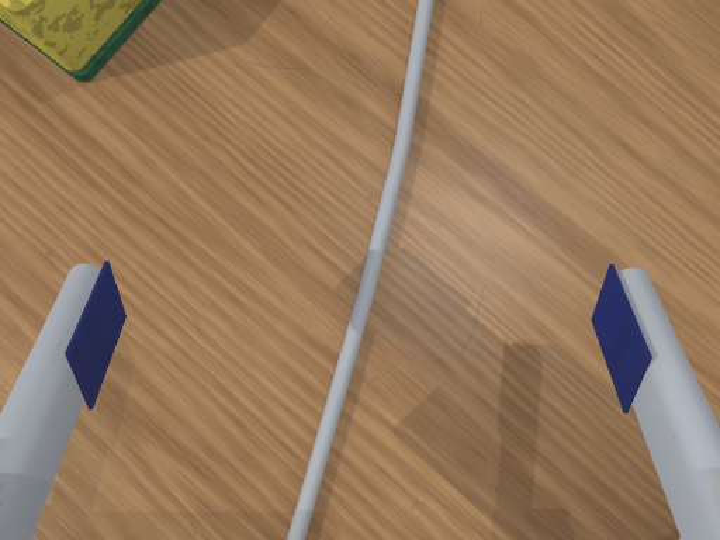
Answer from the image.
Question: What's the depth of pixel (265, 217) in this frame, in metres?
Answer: 0.182 m

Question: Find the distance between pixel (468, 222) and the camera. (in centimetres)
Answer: 18.2 cm

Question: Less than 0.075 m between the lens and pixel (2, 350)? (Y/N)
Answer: N

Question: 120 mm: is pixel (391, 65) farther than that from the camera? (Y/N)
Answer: Y

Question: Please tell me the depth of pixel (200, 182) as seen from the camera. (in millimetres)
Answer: 183 mm

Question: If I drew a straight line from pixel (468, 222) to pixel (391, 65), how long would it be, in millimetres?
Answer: 49 mm

